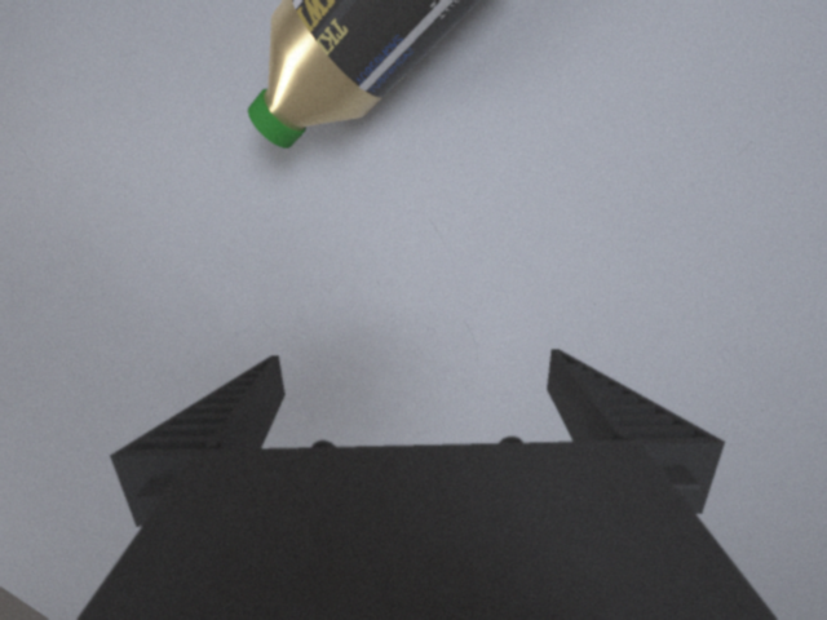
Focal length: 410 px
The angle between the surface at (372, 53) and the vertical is 53 deg.
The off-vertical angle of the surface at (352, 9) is 86 deg.
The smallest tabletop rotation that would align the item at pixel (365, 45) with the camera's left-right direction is 40 deg.
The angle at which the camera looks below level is 56 deg.
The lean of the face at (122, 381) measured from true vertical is 90 deg.
